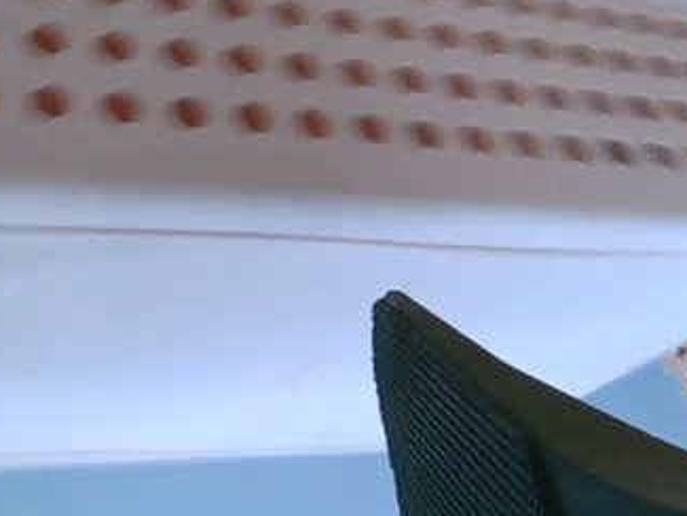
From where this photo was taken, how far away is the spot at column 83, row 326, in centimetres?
I'd say 22.1 centimetres.
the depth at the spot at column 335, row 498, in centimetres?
It's 55.2 centimetres away.
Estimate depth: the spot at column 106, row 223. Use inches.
7.1 inches.
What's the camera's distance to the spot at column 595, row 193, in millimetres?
242 millimetres, roughly.
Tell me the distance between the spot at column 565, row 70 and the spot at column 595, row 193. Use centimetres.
3.6 centimetres
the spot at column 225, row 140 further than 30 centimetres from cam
No
